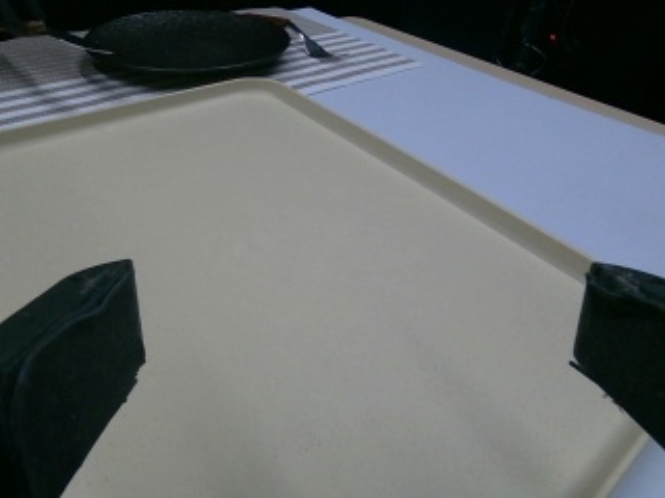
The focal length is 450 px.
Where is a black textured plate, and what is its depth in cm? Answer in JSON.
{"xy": [177, 42], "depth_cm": 49.9}
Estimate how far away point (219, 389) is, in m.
0.185
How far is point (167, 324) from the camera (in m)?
0.208
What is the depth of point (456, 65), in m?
0.508
